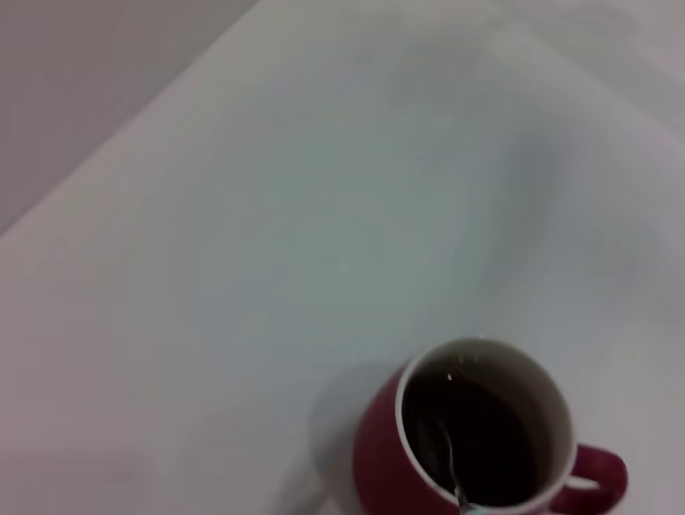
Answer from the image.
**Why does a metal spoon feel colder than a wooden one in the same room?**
Metal conducts heat away from the skin faster than wood does.

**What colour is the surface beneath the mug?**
The surface is a whitish grey.

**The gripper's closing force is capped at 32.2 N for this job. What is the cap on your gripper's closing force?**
32.2 N

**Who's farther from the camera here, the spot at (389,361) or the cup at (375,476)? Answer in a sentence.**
Between the spot at (389,361) and the cup at (375,476), the one lying at greater depth is the spot at (389,361).

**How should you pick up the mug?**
I should grip it securely, keep it upright and move slowly so the liquid inside doesn't spill.

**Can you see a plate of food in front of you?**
No, I don't see a plate of food.

